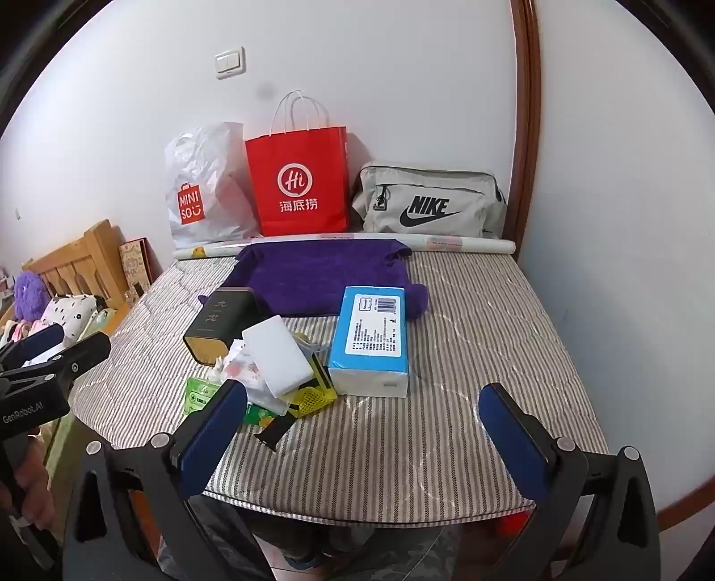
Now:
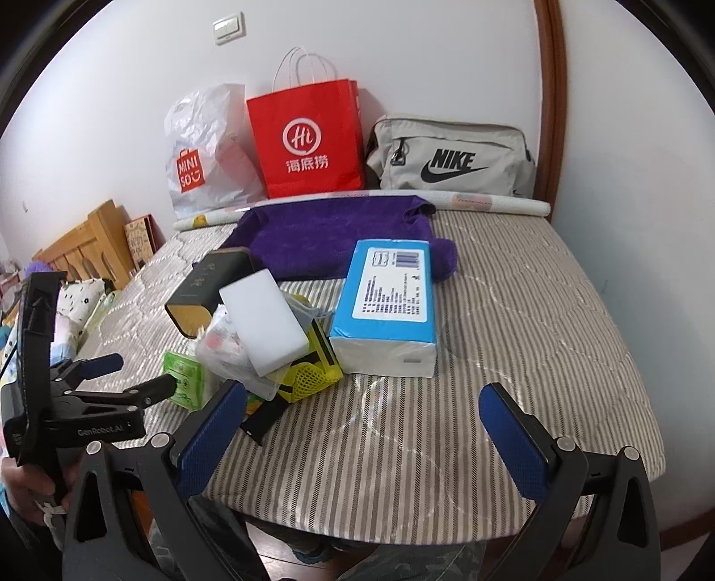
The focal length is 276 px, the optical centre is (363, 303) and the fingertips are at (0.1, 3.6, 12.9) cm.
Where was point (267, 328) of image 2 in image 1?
[281, 361]
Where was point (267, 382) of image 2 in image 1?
[280, 402]
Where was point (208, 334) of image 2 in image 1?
[228, 363]
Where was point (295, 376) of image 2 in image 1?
[302, 397]
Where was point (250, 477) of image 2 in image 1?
[267, 476]
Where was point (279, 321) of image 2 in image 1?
[290, 356]
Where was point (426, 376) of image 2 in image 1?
[401, 396]
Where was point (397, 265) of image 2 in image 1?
[378, 310]
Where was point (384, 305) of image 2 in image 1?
[368, 343]
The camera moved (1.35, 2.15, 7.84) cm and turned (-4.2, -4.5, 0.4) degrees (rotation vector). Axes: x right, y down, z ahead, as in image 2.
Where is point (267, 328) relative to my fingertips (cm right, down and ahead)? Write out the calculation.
In image 1: (281, 361)
Lens distortion: small
With the camera's turn undone = (281, 361) rotated by (4.2, 4.5, -0.4) degrees = (305, 340)
Shift in x = 305 - 267 = 38 px
Pixels from centre = 305 - 363 = -58 px
Depth = (focal length * move right - pixels from centre * move ahead) / shift = (276 * 1.35 - (-58) * 7.84) / 38 = (372.6 - (-454.72)) / 38 = 827.32 / 38 = 21.8 cm
Right of the camera: about -7.9 cm
Down from the camera: about 2.0 cm
Offset = (right, down, depth) - fingertips = (-7.9, 2.0, 21.8) - (0.1, 3.6, 12.9) = (-8.0, -1.6, 8.9) cm
Would the fingertips close on that exact spot? no
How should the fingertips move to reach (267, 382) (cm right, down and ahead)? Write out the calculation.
In image 1: (280, 402)
Lens distortion: small
With the camera's turn undone = (280, 402) rotated by (4.2, 4.5, -0.4) degrees = (305, 378)
Shift in x = 305 - 267 = 38 px
Pixels from centre = 305 - 363 = -58 px
Depth = (focal length * move right - pixels from centre * move ahead) / shift = (276 * 1.35 - (-58) * 7.84) / 38 = (372.6 - (-454.72)) / 38 = 827.32 / 38 = 21.8 cm
Right of the camera: about -8.2 cm
Down from the camera: about 6.7 cm
Offset = (right, down, depth) - fingertips = (-8.2, 6.7, 21.8) - (0.1, 3.6, 12.9) = (-8.3, 3.1, 8.9) cm
Would the fingertips close on that exact spot? no
